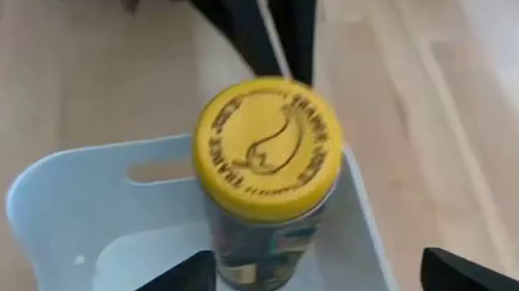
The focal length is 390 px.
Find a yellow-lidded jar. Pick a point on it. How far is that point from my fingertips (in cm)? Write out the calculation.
Where the fingertips would meet: at (313, 268), depth ~ 10.9 cm
Yellow-lidded jar: at (267, 182), depth ~ 12.5 cm
Ahead = object depth - fingertip depth = 12.5 - 10.9 = 1.6 cm
Right of the fingertips ~ -1.3 cm
Down from the fingertips ~ -2.5 cm
Straight-line distance = sqrt(ahead**2 + right**2 + down**2) = sqrt(1.6**2 + (-1.3)**2 + (-2.5)**2) = 3.2 cm
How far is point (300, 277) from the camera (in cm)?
22.3
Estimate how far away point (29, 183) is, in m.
0.152
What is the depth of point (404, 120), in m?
0.285
